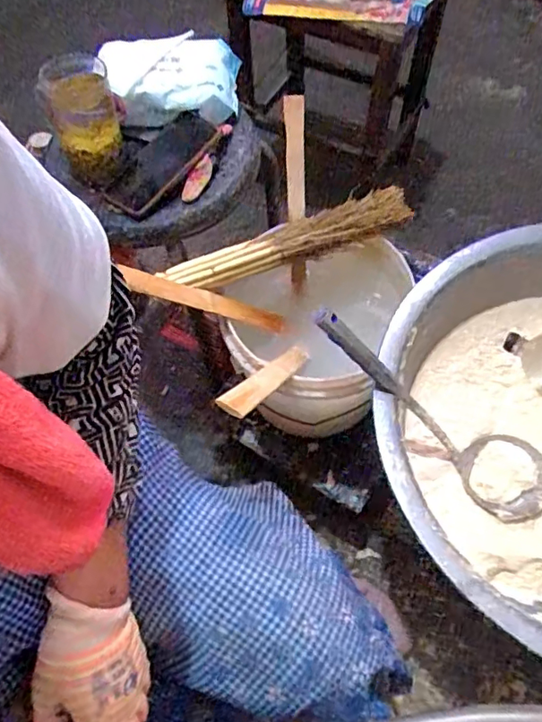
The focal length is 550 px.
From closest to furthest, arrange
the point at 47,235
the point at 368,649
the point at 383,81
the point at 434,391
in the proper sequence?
the point at 47,235, the point at 368,649, the point at 434,391, the point at 383,81

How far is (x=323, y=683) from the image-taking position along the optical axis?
0.443 metres

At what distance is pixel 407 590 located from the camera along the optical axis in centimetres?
90.6

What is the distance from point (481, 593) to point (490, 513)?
0.507 ft

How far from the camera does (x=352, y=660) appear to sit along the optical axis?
1.479 ft

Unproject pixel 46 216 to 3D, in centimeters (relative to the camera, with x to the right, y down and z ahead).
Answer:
(-11.3, -7.3, 27.3)

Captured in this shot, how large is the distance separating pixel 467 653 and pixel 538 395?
0.414 meters

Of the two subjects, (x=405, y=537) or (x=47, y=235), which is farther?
(x=405, y=537)

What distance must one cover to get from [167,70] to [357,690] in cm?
74.9

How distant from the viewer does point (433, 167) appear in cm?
140.9

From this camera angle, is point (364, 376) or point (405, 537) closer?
point (364, 376)

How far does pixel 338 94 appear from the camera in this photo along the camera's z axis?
1341mm

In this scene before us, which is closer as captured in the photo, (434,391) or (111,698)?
(111,698)

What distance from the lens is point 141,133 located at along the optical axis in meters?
0.758

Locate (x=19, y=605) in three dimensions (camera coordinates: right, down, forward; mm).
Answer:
(-190, 184, 411)

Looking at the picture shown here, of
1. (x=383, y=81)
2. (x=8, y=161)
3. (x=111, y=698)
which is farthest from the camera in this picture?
(x=383, y=81)

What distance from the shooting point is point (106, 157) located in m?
0.717

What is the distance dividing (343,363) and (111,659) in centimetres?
54.1

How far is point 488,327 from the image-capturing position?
2.613 feet

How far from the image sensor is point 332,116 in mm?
1420

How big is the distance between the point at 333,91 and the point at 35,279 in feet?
4.111

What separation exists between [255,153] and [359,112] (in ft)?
2.363

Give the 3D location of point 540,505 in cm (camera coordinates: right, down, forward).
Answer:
(32.6, 17.5, 67.9)
